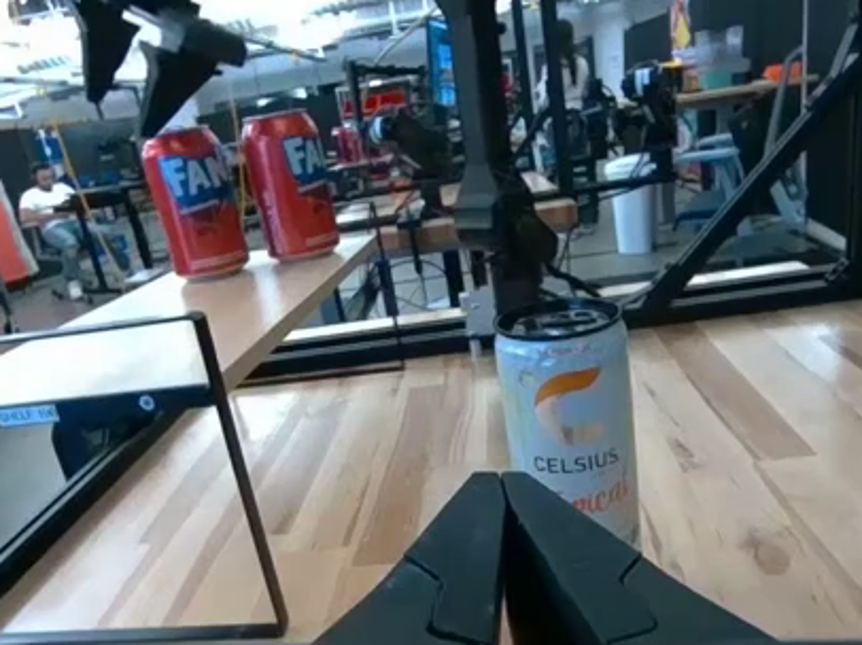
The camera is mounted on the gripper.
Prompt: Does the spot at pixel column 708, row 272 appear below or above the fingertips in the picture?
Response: above

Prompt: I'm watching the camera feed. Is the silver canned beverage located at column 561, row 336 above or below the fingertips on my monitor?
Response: above

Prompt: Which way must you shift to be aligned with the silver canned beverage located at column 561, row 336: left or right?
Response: right

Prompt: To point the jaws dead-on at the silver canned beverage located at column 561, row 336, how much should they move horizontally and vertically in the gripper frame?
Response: right by 3.8 centimeters and down by 2.1 centimeters

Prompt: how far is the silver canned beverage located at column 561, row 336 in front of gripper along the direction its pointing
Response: 17.2 centimeters

